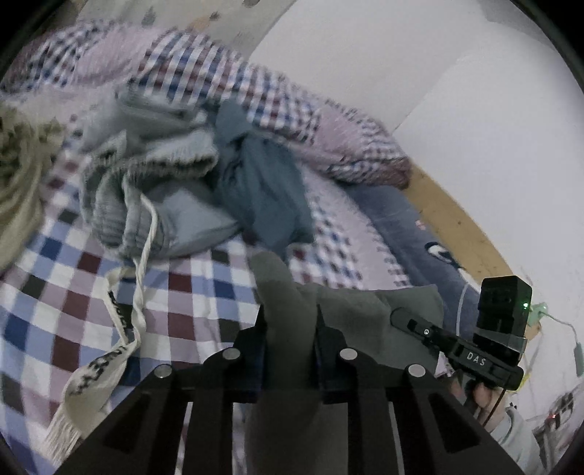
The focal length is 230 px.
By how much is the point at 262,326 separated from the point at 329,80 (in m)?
1.31

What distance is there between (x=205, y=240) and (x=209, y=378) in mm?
203

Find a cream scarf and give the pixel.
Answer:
(111, 372)

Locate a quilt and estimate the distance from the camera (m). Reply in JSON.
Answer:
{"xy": [204, 73], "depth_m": 0.451}

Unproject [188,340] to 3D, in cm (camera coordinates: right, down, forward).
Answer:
(-8.2, 7.2, 16.4)

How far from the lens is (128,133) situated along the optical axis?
22.4 cm

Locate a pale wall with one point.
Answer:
[456, 110]

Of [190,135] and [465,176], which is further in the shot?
[465,176]

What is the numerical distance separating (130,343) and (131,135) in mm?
281

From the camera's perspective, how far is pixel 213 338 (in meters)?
0.18

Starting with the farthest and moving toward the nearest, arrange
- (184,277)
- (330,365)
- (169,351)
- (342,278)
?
(342,278) → (184,277) → (169,351) → (330,365)

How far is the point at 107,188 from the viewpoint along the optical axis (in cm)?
15.1

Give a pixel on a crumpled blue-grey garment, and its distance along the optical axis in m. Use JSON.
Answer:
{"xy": [263, 190], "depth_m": 0.296}

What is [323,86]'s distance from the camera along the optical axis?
962 mm

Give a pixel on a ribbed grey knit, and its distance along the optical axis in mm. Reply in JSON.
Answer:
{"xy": [146, 168], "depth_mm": 189}

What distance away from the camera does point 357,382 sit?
6.3 centimetres

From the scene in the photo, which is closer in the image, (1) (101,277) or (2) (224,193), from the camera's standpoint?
(1) (101,277)

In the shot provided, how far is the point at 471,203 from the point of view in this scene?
2.768 ft

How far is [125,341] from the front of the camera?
0.408 ft

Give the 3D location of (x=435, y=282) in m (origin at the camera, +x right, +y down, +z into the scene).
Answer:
(0.507, 0.100, 0.647)

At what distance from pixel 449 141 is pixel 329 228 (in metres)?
1.15

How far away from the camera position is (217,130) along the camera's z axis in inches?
11.31
